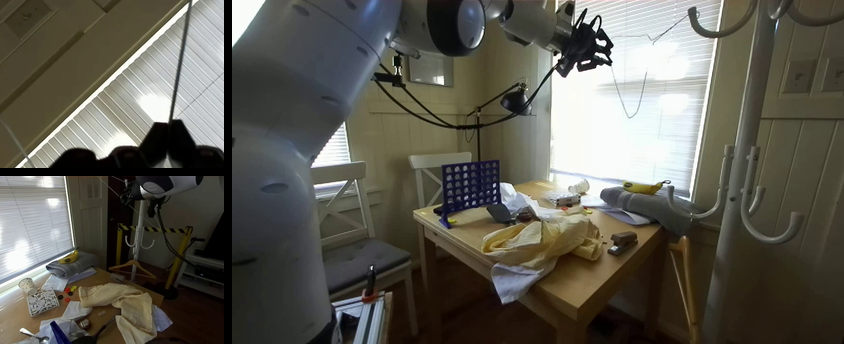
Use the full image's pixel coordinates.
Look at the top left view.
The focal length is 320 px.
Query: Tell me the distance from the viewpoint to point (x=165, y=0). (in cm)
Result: Depth: 82.5 cm.
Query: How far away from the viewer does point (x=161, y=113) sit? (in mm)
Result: Maybe 789 mm.
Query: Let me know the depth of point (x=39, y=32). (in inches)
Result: 33.5 in, roughly.
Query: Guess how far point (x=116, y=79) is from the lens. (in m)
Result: The depth is 0.815 m.
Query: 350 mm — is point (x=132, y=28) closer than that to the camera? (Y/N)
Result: N
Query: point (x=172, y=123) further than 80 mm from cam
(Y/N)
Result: Y
